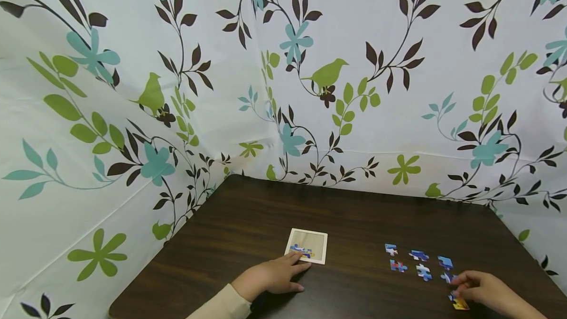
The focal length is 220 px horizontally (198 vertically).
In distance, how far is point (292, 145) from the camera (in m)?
0.69

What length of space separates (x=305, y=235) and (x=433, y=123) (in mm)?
501

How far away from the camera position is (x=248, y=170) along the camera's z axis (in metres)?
0.91

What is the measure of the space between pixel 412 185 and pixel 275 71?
597 mm

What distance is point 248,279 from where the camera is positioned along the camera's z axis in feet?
1.36

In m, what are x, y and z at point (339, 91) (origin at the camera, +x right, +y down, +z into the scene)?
(0.147, -0.197, 0.565)

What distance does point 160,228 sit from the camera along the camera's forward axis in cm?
58.9

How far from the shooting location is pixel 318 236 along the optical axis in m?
0.64

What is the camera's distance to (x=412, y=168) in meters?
0.68

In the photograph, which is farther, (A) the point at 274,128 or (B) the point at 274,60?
(A) the point at 274,128

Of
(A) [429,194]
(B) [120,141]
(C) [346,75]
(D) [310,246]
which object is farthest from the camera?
(A) [429,194]

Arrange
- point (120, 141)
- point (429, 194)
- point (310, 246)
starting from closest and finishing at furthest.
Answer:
point (120, 141) < point (310, 246) < point (429, 194)

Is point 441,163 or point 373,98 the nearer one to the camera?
point 373,98

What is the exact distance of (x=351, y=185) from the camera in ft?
2.52

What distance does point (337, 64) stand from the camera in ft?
1.73

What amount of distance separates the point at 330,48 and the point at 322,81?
0.275 ft

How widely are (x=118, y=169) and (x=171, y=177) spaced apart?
0.16 m

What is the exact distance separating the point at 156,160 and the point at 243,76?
33.3 cm

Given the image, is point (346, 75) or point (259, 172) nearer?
point (346, 75)

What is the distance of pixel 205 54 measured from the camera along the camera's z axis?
548mm

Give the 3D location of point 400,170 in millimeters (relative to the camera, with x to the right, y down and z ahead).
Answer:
(377, 38, 684)

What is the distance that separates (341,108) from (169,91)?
42.3 centimetres

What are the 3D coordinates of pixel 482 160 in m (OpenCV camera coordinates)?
(0.581, 0.002, 0.610)
